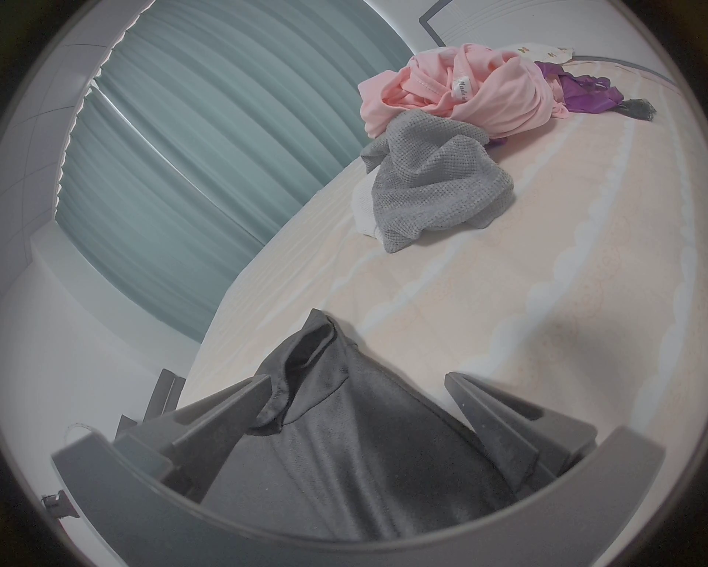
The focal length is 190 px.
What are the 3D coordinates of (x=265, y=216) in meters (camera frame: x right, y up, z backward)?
(-0.626, 0.476, -1.240)

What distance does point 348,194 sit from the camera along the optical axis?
0.45 metres

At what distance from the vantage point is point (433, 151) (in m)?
0.14

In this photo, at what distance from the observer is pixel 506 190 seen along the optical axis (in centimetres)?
11.2

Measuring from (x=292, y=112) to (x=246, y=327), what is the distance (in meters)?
1.26

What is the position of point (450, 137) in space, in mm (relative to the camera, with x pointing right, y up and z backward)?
(85, 128, -130)

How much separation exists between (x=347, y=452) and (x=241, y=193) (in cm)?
145.8

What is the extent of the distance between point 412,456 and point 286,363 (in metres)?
0.11

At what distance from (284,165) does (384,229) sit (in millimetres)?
1239

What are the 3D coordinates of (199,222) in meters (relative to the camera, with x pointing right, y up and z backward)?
(-1.148, 0.456, -1.146)

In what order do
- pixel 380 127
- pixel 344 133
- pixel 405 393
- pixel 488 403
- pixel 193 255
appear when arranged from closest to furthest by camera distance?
pixel 488 403 → pixel 405 393 → pixel 380 127 → pixel 344 133 → pixel 193 255

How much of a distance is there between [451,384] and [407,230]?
11.8cm

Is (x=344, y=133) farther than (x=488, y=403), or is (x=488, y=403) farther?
(x=344, y=133)

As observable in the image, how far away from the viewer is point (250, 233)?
4.219 feet

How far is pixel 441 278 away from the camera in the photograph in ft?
0.42

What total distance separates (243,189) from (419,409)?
1.46 m

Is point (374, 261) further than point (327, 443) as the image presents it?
Yes

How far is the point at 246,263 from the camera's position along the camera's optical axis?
141.7 centimetres

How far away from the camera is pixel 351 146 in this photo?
107.4 centimetres

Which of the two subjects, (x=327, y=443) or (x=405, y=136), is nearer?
(x=327, y=443)

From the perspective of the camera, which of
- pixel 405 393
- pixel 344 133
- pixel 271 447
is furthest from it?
pixel 344 133

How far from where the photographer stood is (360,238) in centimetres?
24.7

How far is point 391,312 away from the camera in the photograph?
14.2cm
